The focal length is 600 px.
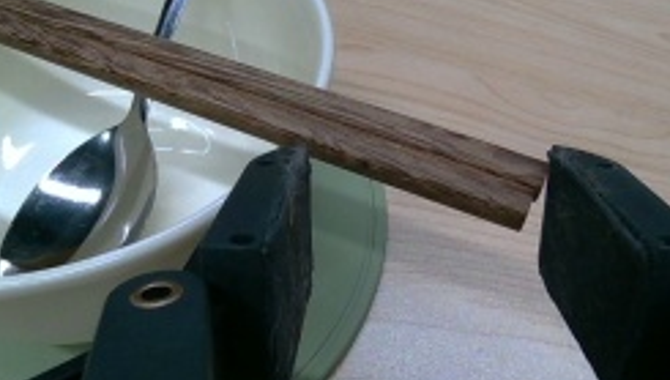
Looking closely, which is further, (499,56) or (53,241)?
(499,56)

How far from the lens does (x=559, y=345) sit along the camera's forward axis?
0.164 meters

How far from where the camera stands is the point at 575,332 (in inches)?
3.50

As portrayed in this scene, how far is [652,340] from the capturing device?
72 mm

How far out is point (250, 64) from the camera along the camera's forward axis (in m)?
0.174

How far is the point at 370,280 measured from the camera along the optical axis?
0.171 meters

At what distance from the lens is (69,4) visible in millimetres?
175

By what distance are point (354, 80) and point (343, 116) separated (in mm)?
133

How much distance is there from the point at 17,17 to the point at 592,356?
5.12 inches

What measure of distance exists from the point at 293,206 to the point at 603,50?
0.203 meters

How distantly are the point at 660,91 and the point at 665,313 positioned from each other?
188mm

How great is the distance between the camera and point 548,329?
0.167 metres

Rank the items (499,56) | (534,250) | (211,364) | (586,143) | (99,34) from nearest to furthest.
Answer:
1. (211,364)
2. (99,34)
3. (534,250)
4. (586,143)
5. (499,56)

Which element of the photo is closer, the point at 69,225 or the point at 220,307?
the point at 220,307

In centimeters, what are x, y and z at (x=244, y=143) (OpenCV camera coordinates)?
(-2.7, -1.4, 18.5)

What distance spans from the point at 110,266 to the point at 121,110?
0.337 ft

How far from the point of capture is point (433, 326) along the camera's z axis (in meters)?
0.167

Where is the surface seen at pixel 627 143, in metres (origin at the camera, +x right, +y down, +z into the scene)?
(0.107, -0.017, 0.210)

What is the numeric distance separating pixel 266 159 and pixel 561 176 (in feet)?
0.153

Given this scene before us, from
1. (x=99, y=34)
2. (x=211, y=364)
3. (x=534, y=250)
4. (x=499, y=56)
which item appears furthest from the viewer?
(x=499, y=56)

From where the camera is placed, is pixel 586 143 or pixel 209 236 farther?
pixel 586 143

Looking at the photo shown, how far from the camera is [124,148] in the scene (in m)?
0.158

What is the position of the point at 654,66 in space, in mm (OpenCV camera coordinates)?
(133, -51, 235)
